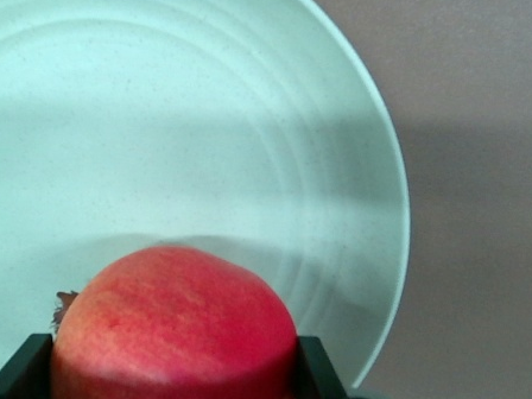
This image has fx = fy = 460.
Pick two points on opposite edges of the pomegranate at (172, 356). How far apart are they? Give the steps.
Physical size ≈ 7.3 cm
Edges: (52, 356), (295, 356)
Size in the image = 295 - 52 = 243 px
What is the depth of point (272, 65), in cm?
16.0
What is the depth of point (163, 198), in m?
0.18
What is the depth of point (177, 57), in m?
0.16
